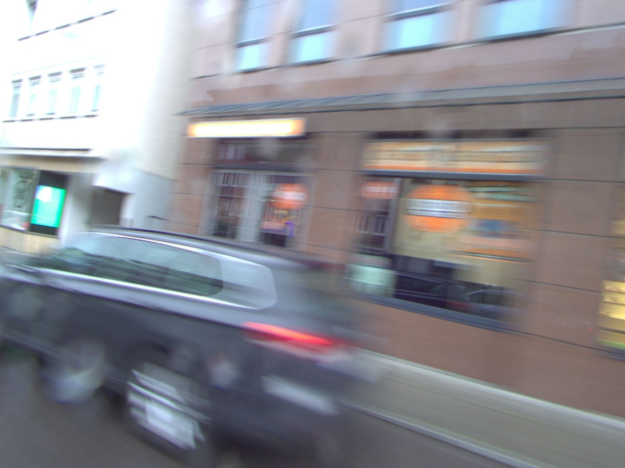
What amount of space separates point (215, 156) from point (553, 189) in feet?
20.8

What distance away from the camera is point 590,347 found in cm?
472

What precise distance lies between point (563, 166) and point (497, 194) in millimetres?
846

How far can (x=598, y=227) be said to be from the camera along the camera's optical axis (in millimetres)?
4836

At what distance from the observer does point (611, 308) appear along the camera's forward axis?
4649mm

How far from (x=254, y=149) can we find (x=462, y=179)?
17.0ft

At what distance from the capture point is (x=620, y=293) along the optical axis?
4.71m

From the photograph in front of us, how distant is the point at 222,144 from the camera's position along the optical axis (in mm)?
8646

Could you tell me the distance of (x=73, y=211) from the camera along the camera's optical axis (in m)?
12.6

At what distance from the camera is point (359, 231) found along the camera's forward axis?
260 inches

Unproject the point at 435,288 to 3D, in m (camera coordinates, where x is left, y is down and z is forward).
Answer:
(-1.91, 0.81, 6.03)

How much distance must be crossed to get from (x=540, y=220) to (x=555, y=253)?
1.45 feet

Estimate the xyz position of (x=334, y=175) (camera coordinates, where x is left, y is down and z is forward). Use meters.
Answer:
(-0.38, -0.99, 6.80)

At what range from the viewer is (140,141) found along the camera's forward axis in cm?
1118

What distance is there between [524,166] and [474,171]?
0.65 meters

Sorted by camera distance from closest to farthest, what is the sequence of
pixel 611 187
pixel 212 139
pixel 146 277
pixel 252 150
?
pixel 146 277 → pixel 611 187 → pixel 212 139 → pixel 252 150

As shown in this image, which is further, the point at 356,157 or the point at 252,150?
the point at 252,150

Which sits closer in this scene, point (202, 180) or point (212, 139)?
point (212, 139)

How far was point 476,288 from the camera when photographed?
5.63 meters

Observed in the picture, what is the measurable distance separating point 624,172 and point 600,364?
2253 mm

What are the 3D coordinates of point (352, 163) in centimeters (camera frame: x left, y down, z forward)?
(-68, -116, 661)

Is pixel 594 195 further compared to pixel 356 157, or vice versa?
pixel 356 157

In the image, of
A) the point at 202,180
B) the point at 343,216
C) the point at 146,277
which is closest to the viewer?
the point at 146,277
